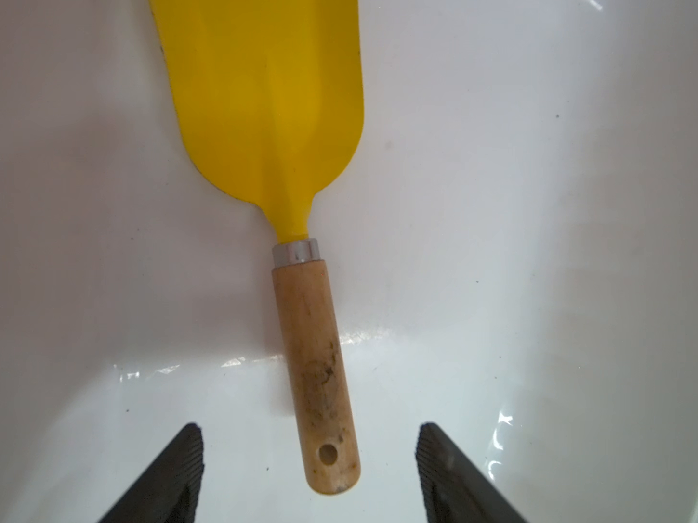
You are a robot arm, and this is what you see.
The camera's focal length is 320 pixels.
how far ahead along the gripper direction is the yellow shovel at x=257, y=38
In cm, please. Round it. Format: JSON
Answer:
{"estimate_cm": 6}
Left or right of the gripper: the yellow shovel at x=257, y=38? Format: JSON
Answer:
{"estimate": "left"}
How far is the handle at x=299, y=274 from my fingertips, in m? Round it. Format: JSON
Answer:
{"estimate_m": 0.05}
